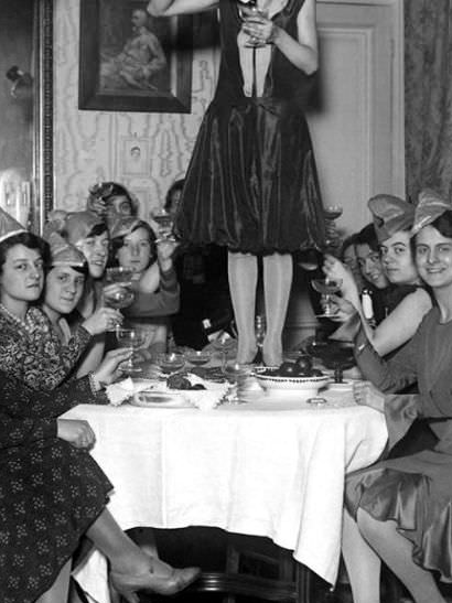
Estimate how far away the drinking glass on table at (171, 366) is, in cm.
422.3
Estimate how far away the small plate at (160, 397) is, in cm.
375.4
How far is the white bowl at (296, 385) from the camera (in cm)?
393.9
